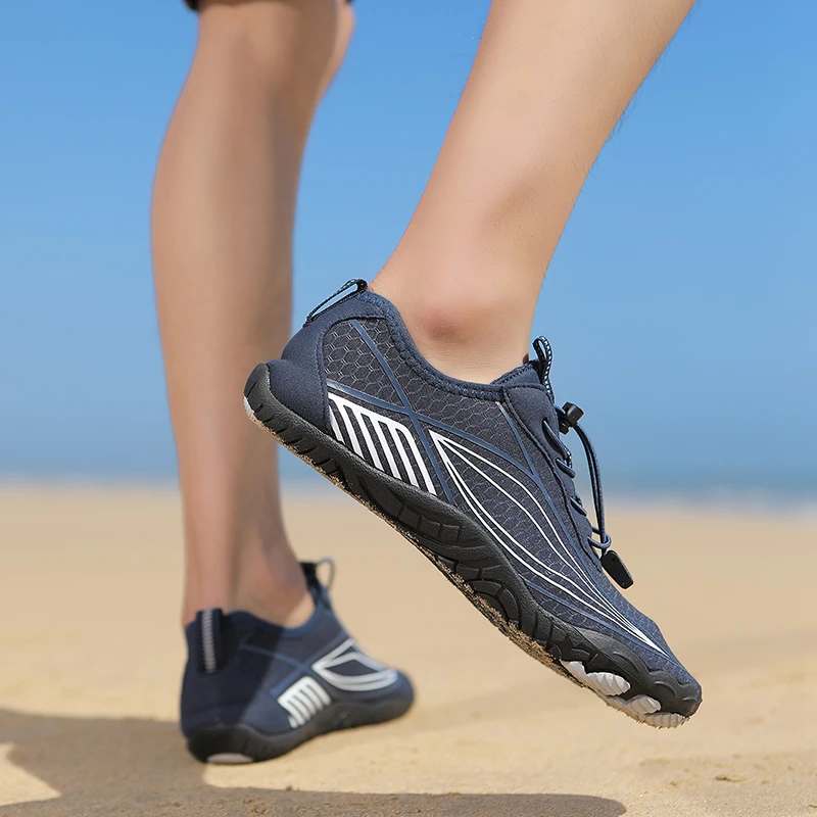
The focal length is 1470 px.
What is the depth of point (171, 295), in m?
0.957
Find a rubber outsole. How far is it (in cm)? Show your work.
Pixel: (480, 569)
Opposite edges: (244, 391), (682, 722)
Apparent size = sqrt((682 - 244)^2 + (722 - 391)^2) = 549 px
Real size: about 27.2 cm
Depth = focal length * real size / apparent size = 1470 * 27.2 / 549 = 72.8 cm
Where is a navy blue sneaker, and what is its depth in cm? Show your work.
Pixel: (474, 492)
Opposite edges: (305, 327), (694, 710)
Apparent size = sqrt((694 - 305)^2 + (710 - 327)^2) = 546 px
Real size: about 27.3 cm
Depth = focal length * real size / apparent size = 1470 * 27.3 / 546 = 73.5 cm
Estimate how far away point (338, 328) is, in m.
0.738
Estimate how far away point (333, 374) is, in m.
0.727
